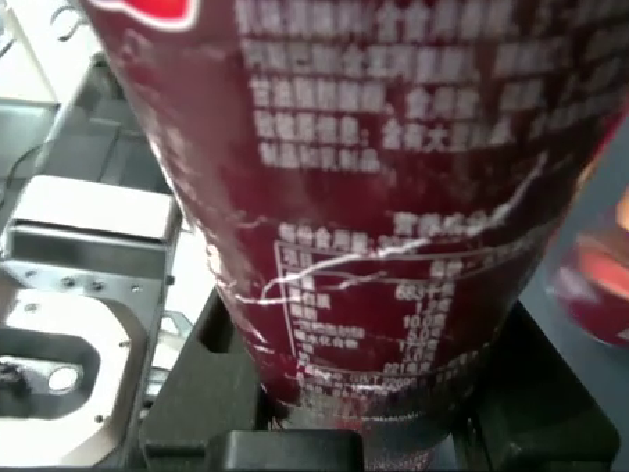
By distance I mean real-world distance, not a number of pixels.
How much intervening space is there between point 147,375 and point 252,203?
359mm

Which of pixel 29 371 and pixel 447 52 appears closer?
pixel 447 52

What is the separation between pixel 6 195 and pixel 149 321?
1211 mm

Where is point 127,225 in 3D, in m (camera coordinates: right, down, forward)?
(-0.162, -0.009, 0.394)

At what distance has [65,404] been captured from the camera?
13.62 inches

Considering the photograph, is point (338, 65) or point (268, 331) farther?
point (268, 331)

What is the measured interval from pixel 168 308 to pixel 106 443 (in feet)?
0.38

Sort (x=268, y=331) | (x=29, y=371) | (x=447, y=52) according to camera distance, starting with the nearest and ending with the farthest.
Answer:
(x=447, y=52)
(x=268, y=331)
(x=29, y=371)

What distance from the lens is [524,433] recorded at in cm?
7.0

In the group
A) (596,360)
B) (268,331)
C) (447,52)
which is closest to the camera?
(447,52)

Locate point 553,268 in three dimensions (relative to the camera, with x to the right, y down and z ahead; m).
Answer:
(0.145, 0.020, 0.278)

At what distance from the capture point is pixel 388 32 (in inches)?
1.34

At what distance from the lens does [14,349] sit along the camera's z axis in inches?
13.70

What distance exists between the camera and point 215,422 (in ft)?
0.24

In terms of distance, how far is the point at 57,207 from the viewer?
0.39 m

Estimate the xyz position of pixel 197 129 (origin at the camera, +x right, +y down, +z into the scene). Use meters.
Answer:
(-0.011, -0.010, 0.043)

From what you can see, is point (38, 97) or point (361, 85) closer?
point (361, 85)

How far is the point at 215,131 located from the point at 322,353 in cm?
3.5

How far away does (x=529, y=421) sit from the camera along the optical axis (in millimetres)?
72

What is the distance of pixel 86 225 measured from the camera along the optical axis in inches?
15.24

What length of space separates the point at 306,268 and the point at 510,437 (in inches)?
1.77

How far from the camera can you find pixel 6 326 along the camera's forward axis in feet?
1.11
